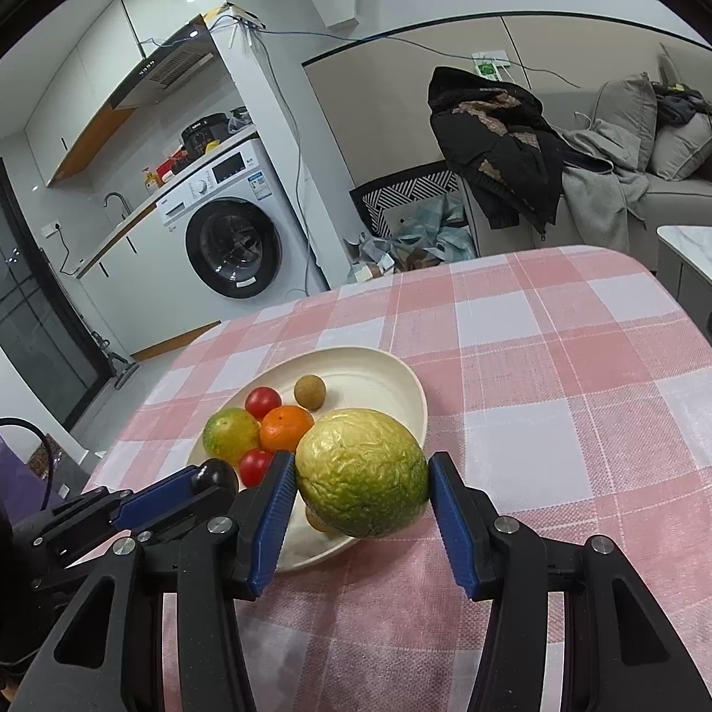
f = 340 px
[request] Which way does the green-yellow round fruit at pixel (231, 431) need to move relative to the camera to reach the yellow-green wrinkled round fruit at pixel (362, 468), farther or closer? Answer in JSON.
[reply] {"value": "closer"}
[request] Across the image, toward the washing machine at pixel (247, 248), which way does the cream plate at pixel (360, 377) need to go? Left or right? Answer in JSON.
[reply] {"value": "left"}
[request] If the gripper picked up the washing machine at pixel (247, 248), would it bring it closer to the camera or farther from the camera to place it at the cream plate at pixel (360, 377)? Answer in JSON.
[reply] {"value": "closer"}
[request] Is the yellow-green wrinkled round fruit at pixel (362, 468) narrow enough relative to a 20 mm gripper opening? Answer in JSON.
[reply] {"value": false}
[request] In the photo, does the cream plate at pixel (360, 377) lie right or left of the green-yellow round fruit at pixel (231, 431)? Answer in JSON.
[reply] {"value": "right"}
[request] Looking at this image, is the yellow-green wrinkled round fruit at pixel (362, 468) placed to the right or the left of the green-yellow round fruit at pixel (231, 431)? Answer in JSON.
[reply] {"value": "right"}
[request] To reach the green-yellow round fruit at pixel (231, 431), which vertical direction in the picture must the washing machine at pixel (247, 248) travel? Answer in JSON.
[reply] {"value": "down"}
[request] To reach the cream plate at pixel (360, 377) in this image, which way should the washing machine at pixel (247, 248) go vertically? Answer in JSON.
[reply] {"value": "down"}
